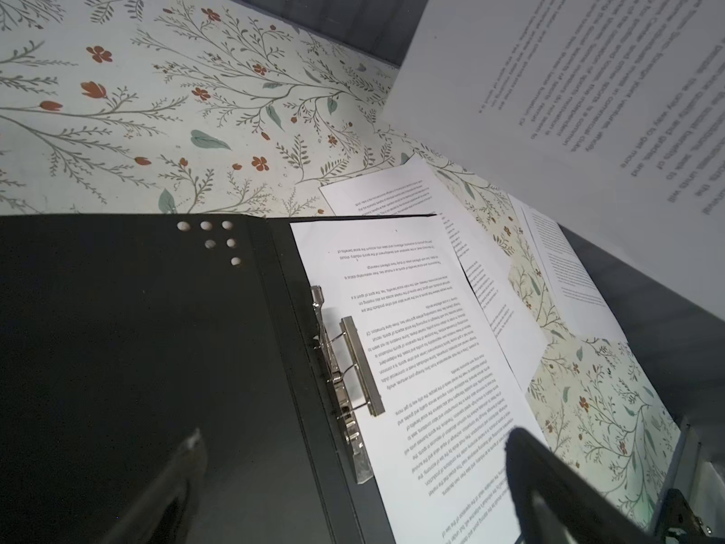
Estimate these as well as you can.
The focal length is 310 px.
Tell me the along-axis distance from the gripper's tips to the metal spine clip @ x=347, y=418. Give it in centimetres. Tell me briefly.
9.2 centimeters.

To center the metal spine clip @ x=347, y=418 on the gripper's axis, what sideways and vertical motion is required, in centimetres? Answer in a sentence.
The sideways and vertical offset from the gripper's axis to the metal spine clip @ x=347, y=418 is 0.4 centimeters to the left and 10.0 centimeters down.

